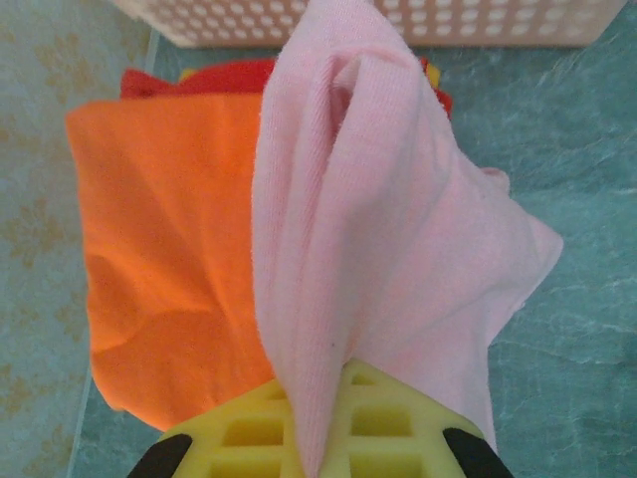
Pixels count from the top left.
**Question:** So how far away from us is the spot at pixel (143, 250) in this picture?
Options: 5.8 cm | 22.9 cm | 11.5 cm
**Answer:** 22.9 cm

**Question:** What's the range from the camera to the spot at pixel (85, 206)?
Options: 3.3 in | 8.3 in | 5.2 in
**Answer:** 8.3 in

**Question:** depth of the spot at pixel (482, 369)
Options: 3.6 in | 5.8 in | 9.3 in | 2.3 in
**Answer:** 5.8 in

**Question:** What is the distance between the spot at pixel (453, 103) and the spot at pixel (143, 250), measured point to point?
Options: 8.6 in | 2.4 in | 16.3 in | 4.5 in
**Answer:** 8.6 in

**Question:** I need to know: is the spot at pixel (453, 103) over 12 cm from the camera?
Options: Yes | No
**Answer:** Yes

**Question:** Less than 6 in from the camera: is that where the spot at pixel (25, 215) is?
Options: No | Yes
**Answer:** No

